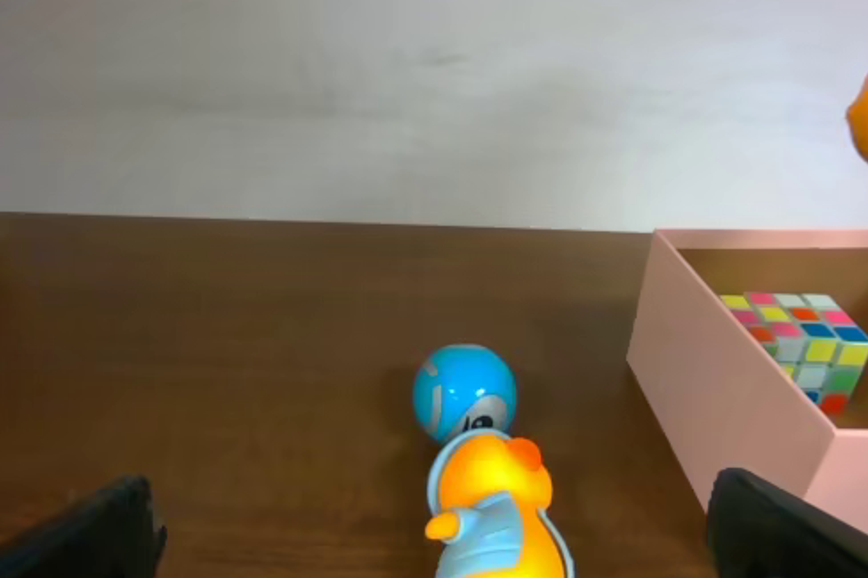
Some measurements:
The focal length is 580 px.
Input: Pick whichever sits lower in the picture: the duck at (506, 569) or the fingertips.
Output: The duck at (506, 569).
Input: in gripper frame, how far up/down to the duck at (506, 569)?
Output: Down 119 mm.
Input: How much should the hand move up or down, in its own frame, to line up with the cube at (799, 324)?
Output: Down 98 mm.
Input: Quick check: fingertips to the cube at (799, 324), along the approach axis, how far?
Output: 241 mm.
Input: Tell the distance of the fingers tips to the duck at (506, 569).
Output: 147 mm.
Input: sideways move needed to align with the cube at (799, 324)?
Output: Right 223 mm.
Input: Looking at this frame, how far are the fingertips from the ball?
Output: 220 mm.
